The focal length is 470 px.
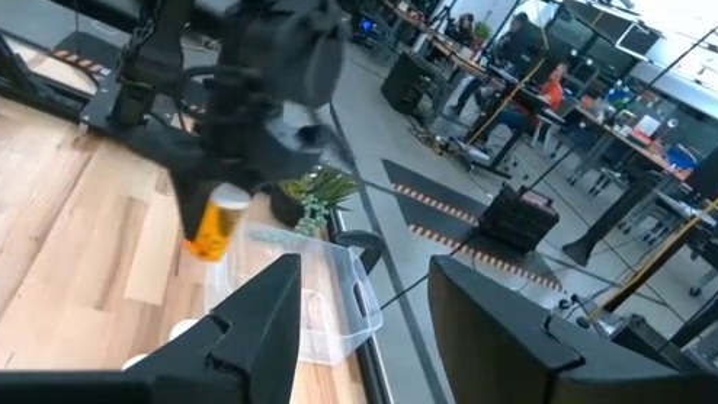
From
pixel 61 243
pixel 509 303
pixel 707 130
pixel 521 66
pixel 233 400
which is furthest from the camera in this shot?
pixel 707 130

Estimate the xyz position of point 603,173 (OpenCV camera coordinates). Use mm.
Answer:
(2825, -332, 5640)

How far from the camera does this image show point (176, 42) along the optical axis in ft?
2.02

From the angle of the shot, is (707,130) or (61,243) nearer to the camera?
(61,243)

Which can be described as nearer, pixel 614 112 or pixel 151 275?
pixel 151 275

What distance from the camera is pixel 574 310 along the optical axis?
132.18 inches

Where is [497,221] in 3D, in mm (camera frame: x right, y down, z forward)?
(1056, 149, 3701)

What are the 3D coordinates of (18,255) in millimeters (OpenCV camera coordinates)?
(-346, 54, 453)

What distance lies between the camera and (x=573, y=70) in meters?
5.43

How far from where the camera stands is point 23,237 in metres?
0.47

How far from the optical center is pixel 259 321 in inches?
2.78

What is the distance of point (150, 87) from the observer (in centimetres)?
66.4

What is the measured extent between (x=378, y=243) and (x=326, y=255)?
178 millimetres

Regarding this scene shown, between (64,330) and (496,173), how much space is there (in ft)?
16.94

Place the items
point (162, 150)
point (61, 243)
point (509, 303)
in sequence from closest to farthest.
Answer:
point (509, 303), point (162, 150), point (61, 243)

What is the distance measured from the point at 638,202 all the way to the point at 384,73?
3.35 meters

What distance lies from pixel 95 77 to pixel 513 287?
3053mm

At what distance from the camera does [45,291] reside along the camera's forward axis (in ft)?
1.44

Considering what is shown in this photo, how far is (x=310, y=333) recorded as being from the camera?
536 millimetres

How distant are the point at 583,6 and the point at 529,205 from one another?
3151mm

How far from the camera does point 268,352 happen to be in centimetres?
6.8

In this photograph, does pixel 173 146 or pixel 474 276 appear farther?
pixel 173 146

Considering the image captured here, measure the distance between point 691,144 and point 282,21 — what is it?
241.76 inches
